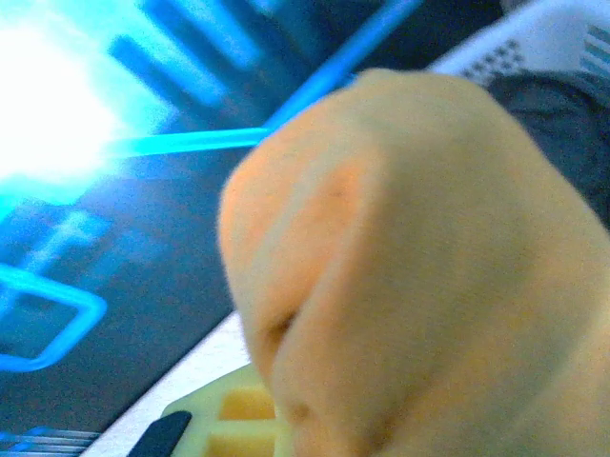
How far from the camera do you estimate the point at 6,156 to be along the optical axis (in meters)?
0.285

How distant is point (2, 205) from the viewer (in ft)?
1.006

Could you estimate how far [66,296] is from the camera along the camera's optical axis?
0.387 m

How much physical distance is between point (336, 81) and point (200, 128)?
0.446 feet

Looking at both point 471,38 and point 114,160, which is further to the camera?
point 471,38

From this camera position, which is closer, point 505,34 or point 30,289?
point 505,34

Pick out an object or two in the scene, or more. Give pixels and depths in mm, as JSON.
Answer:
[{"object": "grey t-shirt", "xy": [562, 114], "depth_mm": 251}]

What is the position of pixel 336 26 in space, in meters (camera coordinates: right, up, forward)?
(0.027, 0.180, 0.323)

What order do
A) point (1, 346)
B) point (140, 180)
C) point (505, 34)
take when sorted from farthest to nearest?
1. point (1, 346)
2. point (140, 180)
3. point (505, 34)

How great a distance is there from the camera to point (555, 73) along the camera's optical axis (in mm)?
264

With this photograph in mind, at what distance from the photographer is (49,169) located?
304 mm

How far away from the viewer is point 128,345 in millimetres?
465

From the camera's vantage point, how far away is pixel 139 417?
1.688 ft

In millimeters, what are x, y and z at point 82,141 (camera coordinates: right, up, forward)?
(-183, 74, 301)

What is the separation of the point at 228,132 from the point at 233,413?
31.0 centimetres

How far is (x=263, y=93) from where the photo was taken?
1.107 feet

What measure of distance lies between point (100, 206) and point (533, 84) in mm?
373

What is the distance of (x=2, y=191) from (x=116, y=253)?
4.35 inches
